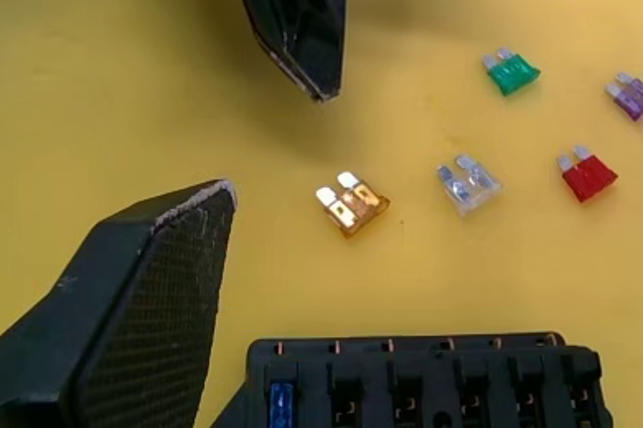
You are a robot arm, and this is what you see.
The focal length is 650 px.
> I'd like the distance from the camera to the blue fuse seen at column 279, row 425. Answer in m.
0.147 m
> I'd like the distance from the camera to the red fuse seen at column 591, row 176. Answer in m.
0.236 m
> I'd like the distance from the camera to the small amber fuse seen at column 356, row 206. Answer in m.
0.207 m
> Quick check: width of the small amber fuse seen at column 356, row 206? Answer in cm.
1.7 cm
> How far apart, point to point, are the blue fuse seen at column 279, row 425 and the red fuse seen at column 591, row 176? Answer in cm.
14.1 cm
